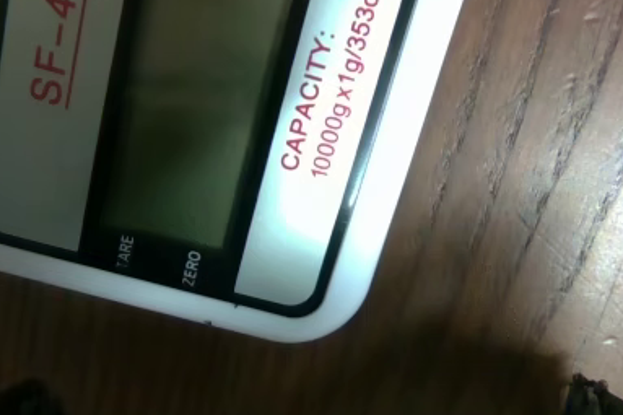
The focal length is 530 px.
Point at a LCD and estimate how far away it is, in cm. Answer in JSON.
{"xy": [205, 31], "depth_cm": 7.3}
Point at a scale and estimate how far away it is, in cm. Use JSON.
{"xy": [108, 114], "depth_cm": 7.6}
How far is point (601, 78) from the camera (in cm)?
8.7
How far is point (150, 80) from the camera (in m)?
0.07
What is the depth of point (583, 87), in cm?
8.8
